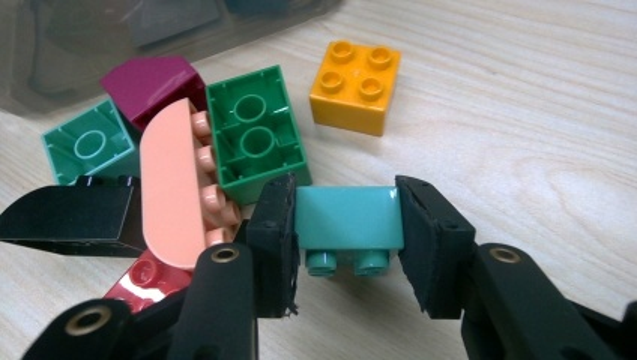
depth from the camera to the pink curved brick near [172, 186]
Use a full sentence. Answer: In camera coordinates, the pink curved brick near [172, 186] has a depth of 4 inches.
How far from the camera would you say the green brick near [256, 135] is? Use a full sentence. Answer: The camera is separated from the green brick near [256, 135] by 4 inches.
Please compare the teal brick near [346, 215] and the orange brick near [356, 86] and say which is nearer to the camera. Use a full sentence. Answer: Between the teal brick near [346, 215] and the orange brick near [356, 86], the one that comes first in depth is the teal brick.
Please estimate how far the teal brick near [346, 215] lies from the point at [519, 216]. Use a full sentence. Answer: distance from the teal brick near [346, 215] to the point at [519, 216] is roughly 3 inches
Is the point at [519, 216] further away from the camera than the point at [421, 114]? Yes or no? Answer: no
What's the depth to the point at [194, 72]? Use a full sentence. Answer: The z-distance from the camera to the point at [194, 72] is 5 inches.
